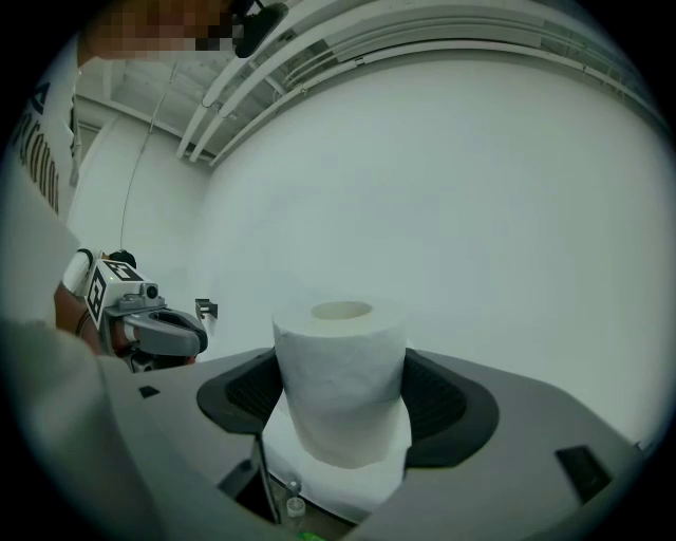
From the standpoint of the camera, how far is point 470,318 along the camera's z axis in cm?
28.9

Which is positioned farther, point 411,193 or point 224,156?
point 224,156

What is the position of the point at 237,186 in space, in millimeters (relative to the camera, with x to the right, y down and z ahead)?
(-726, -591, 946)

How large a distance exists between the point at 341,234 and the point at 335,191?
0.536 feet

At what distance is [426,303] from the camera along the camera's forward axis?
1.122ft

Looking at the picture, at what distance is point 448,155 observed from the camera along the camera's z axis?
1.142 feet

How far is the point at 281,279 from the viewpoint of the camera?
22.55 inches

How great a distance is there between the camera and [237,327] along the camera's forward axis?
0.692 meters

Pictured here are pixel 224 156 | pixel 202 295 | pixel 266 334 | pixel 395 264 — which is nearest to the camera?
pixel 395 264

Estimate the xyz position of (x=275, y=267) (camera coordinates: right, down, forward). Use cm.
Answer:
(-25.1, -0.6, 59.9)

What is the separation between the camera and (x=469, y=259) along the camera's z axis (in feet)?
1.007

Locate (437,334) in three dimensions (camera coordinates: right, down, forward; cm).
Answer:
(22.6, 15.0, 31.8)

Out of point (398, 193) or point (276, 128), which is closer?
point (398, 193)

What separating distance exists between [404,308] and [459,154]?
46.3 centimetres

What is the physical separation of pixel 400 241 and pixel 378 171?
0.244 meters

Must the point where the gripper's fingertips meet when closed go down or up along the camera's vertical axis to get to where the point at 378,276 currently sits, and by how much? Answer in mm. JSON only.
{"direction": "up", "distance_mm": 35}

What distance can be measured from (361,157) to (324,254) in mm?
360

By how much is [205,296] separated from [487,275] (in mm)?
1484

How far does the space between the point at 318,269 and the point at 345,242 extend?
0.400 feet

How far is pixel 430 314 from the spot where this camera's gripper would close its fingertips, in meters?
0.319

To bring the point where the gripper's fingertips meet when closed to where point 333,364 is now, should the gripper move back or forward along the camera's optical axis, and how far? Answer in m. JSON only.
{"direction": "back", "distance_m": 0.047}

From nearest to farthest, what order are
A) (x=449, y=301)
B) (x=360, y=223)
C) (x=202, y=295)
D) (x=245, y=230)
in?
(x=449, y=301)
(x=360, y=223)
(x=245, y=230)
(x=202, y=295)

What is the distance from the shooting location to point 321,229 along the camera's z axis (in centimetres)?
51.5

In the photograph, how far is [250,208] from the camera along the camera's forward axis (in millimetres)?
775

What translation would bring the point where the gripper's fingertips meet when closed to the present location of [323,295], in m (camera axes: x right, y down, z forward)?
(-0.040, 0.025, 0.369)

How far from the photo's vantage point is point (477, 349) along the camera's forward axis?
268mm

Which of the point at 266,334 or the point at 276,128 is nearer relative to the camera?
the point at 266,334
